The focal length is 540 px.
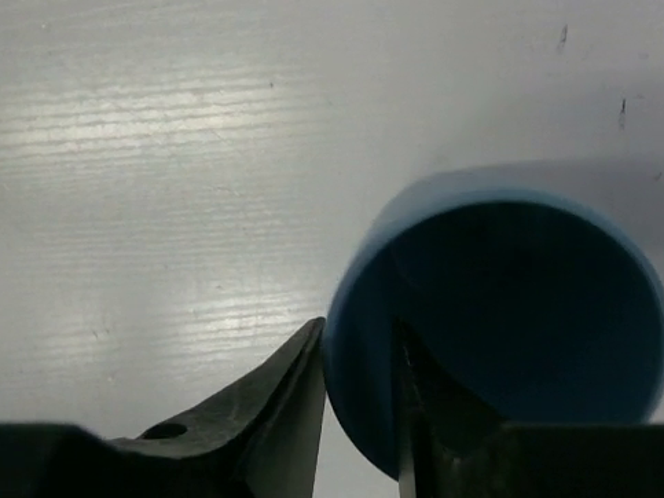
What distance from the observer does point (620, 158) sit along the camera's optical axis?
0.202 metres

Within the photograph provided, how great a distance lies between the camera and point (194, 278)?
23.2 cm

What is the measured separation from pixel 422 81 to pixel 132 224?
0.131 metres

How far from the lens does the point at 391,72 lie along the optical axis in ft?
0.674

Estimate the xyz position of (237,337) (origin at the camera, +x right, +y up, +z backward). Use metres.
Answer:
(-0.041, -0.038, -0.236)

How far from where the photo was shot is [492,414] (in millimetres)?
81

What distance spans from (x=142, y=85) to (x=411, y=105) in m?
0.105

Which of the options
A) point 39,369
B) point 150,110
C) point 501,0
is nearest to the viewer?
point 501,0

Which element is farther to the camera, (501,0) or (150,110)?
(150,110)

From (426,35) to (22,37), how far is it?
0.155m

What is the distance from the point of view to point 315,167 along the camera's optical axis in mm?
216

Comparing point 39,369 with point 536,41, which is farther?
point 39,369

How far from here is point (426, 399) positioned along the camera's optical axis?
0.088 meters

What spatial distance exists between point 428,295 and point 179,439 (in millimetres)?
153

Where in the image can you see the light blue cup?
(529, 299)

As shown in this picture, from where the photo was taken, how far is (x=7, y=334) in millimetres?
247

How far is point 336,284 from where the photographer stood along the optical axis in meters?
0.226

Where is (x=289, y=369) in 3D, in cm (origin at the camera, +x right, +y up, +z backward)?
(-0.8, -2.3, -10.5)
